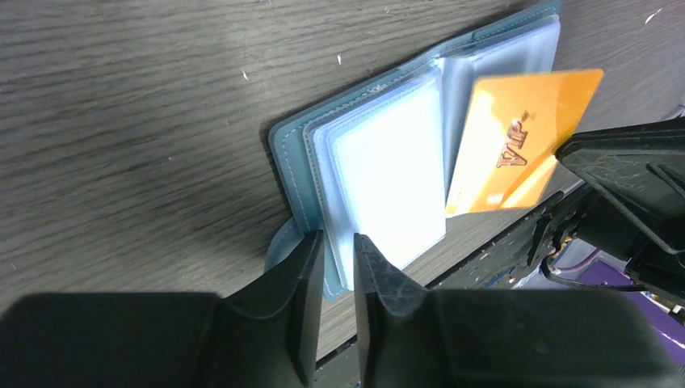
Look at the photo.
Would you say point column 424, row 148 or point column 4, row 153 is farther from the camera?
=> That's point column 424, row 148.
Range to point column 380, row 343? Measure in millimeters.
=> Maybe 64 millimetres.
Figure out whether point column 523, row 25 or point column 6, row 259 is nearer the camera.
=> Going with point column 6, row 259.
